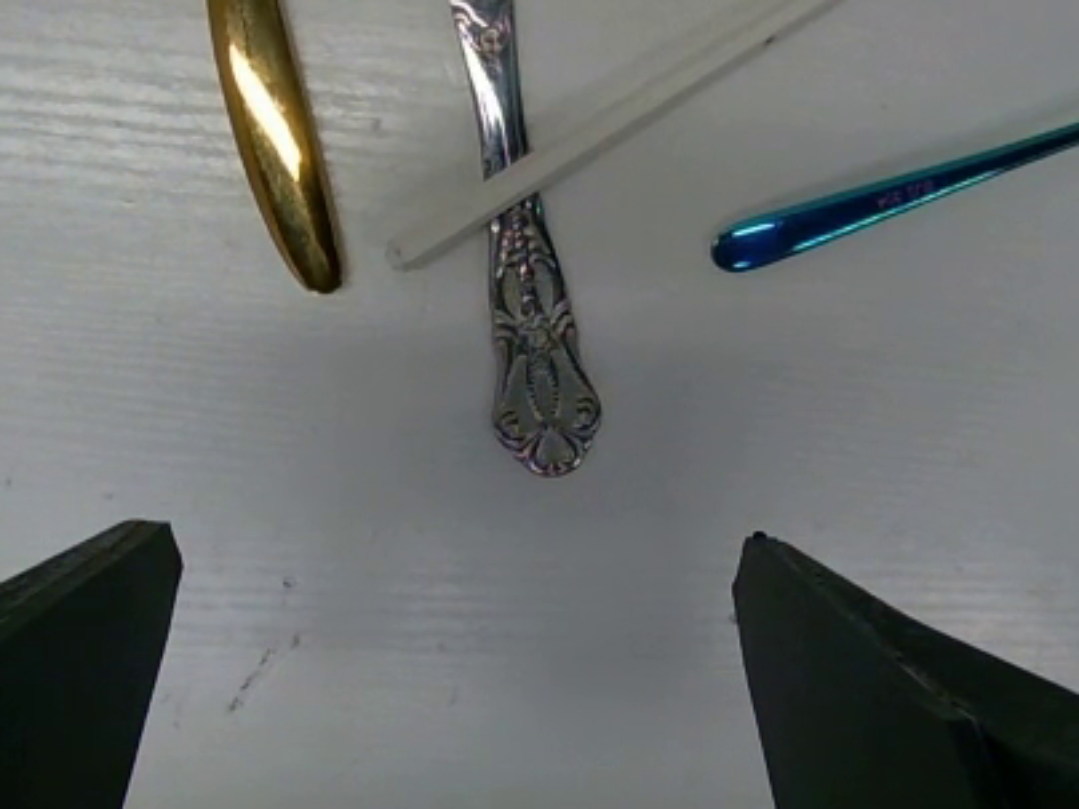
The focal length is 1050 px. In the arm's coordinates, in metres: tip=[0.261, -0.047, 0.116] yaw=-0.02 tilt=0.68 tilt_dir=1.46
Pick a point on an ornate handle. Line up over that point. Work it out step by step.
Ornate handle: at (548, 412)
Spot straight below the gripper: (433, 415)
Gap right in the picture: about 0.027 m
Gap up in the picture: about 0.001 m
Picture right, in the arm's axes = (cos(yaw), sin(yaw)) = (cos(-0.02), sin(-0.02)) = (1.000, -0.020)
Picture up, in the arm's axes = (-sin(yaw), cos(yaw)) = (0.020, 1.000)
Move = gap right * picture right + gap up * picture up = 0.027 * (1.000, -0.020) + 0.001 * (0.020, 1.000) = (0.027, 0.000) m
New position = tip + move = (0.261, -0.047) + (0.027, 0.000) = (0.288, -0.047) m
Length of the move = sqrt(0.027^2 + 0.000^2) = 0.027 m
Lined up before the move (within 0.02 m)? 0.027 >= 0.02, so no
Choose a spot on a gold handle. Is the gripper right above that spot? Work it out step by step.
Gold handle: at (292, 172)
Spot straight below the gripper: (433, 415)
Gap right in the picture: about -0.032 m
Gap up in the picture: about 0.056 m
Picture right, in the arm's axes = (cos(yaw), sin(yaw)) = (cos(-0.02), sin(-0.02)) = (1.000, -0.020)
Picture up, in the arm's axes = (-sin(yaw), cos(yaw)) = (0.020, 1.000)
Move = gap right * picture right + gap up * picture up = -0.032 * (1.000, -0.020) + 0.056 * (0.020, 1.000) = (-0.031, 0.057) m
New position = tip + move = (0.261, -0.047) + (-0.031, 0.057) = (0.230, 0.010) m
Length of the move = sqrt((-0.031)^2 + 0.057^2) = 0.065 m
Lined up (within 0.02 m)? 0.065 >= 0.02, so no
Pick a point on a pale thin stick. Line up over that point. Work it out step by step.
Pale thin stick: at (447, 212)
Spot straight below the gripper: (433, 415)
Gap right in the picture: about 0.003 m
Gap up in the picture: about 0.048 m
Picture right, in the arm's axes = (cos(yaw), sin(yaw)) = (cos(-0.02), sin(-0.02)) = (1.000, -0.020)
Picture up, in the arm's axes = (-sin(yaw), cos(yaw)) = (0.020, 1.000)
Move = gap right * picture right + gap up * picture up = 0.003 * (1.000, -0.020) + 0.048 * (0.020, 1.000) = (0.004, 0.048) m
New position = tip + move = (0.261, -0.047) + (0.004, 0.048) = (0.265, 0.001) m
Length of the move = sqrt(0.004^2 + 0.048^2) = 0.048 m
Lined up before the move (within 0.02 m)? 0.048 >= 0.02, so no
